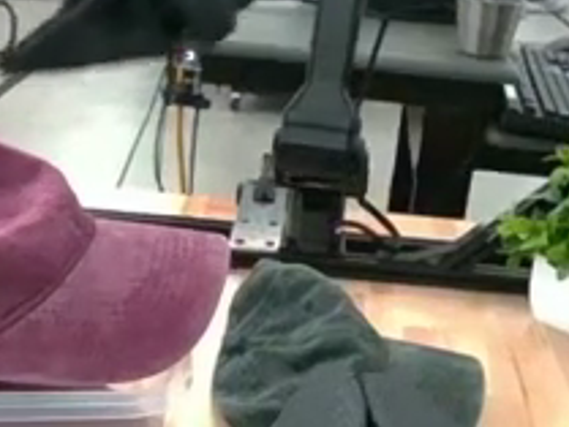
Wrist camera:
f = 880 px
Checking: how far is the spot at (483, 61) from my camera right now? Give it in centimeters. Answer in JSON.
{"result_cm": 114.9}
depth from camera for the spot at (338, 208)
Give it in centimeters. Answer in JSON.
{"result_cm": 87.6}
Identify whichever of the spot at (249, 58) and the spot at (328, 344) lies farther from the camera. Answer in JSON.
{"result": "spot at (249, 58)"}
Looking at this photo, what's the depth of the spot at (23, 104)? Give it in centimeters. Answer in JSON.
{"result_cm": 334.5}
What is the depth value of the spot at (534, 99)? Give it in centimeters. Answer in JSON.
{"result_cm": 115.7}
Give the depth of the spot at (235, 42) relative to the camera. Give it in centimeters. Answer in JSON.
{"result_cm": 113.2}
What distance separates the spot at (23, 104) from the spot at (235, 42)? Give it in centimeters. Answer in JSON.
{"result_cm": 240.5}
